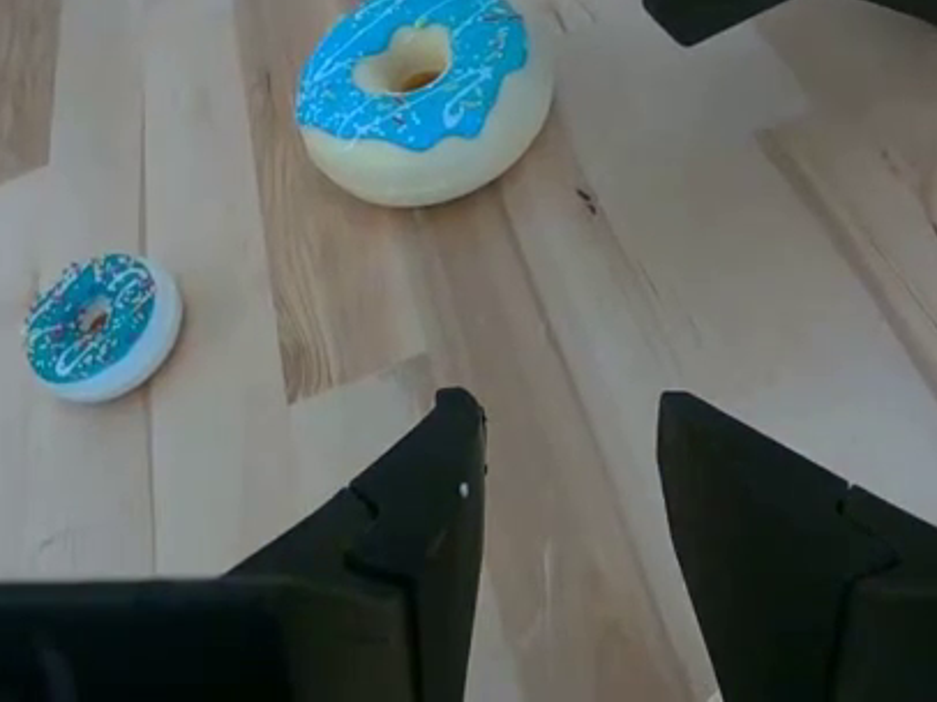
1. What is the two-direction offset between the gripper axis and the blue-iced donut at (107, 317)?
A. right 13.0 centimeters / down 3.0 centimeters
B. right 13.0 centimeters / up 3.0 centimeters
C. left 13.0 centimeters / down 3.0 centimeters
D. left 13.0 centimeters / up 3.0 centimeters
C. left 13.0 centimeters / down 3.0 centimeters
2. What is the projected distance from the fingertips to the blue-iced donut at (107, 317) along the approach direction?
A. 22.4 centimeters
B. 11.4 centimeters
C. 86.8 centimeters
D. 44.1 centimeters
B. 11.4 centimeters
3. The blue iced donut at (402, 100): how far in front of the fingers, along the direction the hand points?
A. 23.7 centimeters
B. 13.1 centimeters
B. 13.1 centimeters
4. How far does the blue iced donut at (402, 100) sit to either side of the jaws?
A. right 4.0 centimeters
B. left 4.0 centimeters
B. left 4.0 centimeters
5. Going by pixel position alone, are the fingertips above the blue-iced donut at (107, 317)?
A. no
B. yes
A. no
